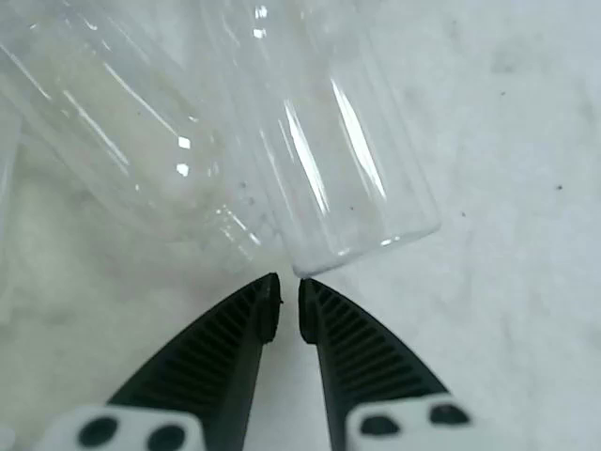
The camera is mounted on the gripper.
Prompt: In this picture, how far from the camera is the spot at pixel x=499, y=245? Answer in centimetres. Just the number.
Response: 14.0

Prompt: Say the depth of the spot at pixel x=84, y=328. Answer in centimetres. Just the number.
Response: 14.3

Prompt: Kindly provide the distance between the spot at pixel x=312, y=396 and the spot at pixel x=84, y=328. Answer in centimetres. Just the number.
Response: 7.9

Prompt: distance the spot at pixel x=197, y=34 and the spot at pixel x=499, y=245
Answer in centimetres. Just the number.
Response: 12.5

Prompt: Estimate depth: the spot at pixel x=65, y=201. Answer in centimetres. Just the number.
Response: 14.7

